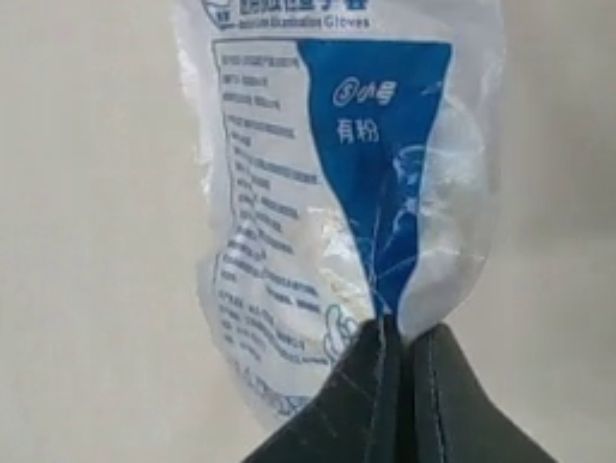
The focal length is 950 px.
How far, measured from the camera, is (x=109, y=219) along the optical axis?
0.364 meters

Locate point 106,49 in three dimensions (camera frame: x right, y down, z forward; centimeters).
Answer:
(-7.2, -6.6, 35.3)

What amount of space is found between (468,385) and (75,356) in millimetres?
297

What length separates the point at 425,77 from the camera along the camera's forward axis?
0.462ft

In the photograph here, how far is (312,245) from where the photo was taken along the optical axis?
0.154 m

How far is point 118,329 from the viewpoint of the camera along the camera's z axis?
0.370 meters

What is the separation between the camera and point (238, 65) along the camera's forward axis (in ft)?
0.530

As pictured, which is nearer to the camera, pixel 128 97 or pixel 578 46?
pixel 578 46

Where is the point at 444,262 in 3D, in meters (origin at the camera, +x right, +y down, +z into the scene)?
(0.021, 0.005, 0.141)

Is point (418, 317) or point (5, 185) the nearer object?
point (418, 317)

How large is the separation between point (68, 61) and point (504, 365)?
203mm

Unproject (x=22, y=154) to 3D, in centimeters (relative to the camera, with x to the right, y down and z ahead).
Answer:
(-11.2, -3.1, 39.0)

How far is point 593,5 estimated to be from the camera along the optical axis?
24.3 cm

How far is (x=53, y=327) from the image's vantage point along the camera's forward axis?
0.393m

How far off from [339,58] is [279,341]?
0.162 feet

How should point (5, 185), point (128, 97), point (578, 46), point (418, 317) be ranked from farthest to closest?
1. point (5, 185)
2. point (128, 97)
3. point (578, 46)
4. point (418, 317)

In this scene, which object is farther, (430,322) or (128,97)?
(128,97)

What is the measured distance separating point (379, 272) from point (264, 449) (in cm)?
5.2

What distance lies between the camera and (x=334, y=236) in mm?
150

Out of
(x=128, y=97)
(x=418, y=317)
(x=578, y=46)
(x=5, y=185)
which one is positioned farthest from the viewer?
(x=5, y=185)

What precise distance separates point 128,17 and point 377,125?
224 millimetres

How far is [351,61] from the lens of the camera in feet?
0.476

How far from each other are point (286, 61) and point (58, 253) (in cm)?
25.2
